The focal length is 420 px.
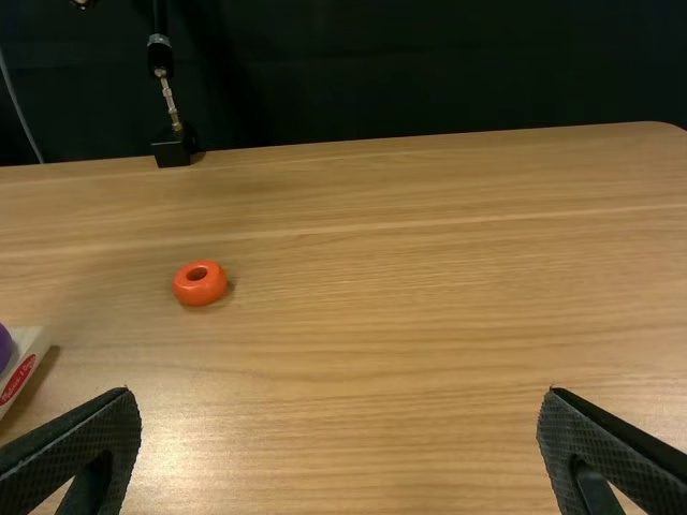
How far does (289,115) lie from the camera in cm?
69.3

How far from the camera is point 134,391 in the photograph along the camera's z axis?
0.276 meters

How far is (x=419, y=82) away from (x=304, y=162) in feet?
0.818

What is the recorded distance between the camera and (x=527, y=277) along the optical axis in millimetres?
340

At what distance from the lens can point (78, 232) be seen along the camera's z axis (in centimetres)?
44.9

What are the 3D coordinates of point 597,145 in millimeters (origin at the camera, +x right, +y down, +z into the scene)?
(338, -148, 535)

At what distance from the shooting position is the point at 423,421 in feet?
0.805

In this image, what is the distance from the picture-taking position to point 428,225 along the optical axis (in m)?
0.411

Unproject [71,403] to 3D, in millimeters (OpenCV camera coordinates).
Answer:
(-175, 96, 272)

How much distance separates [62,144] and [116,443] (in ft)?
2.728

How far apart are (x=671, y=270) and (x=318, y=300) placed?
28.7 cm

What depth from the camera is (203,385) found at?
10.88 inches

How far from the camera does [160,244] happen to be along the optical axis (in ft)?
1.377

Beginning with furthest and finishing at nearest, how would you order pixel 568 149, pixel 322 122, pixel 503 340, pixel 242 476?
pixel 322 122 > pixel 568 149 > pixel 503 340 > pixel 242 476

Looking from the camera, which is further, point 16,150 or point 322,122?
point 16,150

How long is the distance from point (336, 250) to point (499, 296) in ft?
0.485

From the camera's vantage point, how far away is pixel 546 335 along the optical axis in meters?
0.291

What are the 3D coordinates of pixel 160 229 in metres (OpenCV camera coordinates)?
(-0.188, -0.032, 0.443)

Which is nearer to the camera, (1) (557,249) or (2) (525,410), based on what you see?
(2) (525,410)

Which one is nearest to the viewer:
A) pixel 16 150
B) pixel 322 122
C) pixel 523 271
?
pixel 523 271

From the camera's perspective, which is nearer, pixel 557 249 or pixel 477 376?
pixel 477 376

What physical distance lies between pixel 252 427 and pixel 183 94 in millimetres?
607

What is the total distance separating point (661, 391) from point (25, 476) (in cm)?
31.1
